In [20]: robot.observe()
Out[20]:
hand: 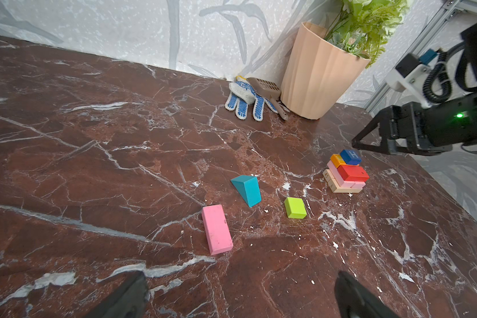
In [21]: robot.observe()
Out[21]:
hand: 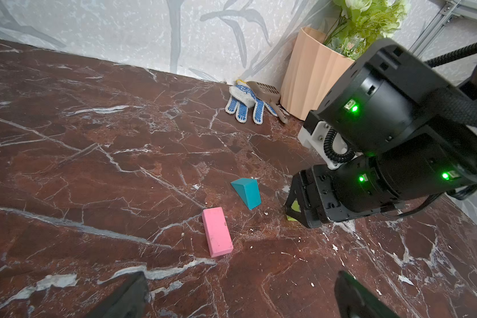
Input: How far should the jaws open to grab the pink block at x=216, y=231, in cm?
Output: That'd be about 3.2 centimetres.
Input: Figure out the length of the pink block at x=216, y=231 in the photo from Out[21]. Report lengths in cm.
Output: Estimated 6.3 centimetres.
